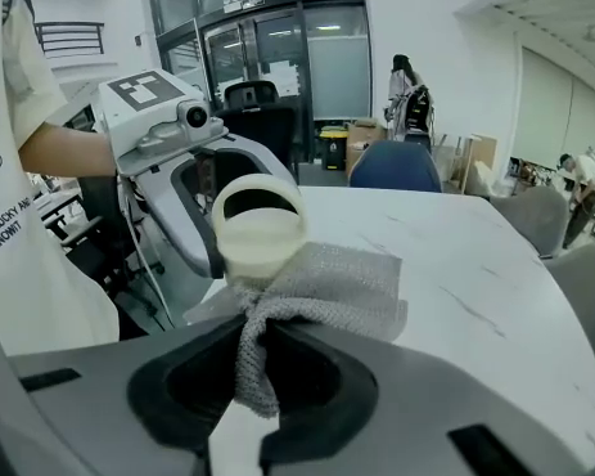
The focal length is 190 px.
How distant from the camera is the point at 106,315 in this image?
16.8 cm

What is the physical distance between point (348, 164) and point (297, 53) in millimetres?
1822

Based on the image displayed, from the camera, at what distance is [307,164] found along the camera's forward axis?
10.370ft

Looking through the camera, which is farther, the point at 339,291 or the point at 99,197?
the point at 99,197

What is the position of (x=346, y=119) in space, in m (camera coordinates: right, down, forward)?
(0.808, -1.796, 2.682)

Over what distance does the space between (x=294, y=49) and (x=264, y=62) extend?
509 mm

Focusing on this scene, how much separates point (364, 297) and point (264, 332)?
5.9 centimetres

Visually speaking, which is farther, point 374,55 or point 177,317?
point 374,55

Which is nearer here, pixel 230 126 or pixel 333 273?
pixel 333 273

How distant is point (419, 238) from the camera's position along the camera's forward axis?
0.39 metres

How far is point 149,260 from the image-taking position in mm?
1319

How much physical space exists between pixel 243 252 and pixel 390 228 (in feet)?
1.28

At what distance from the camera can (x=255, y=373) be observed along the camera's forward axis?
0.280ft

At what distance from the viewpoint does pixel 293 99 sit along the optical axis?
2.59 m

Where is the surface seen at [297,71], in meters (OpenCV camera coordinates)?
(0.100, -2.444, 2.306)

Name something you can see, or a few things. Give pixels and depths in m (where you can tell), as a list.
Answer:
- cloth (296, 300): 0.099 m
- container (257, 229)

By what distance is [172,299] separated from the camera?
3.694 ft

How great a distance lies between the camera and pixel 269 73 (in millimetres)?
2362
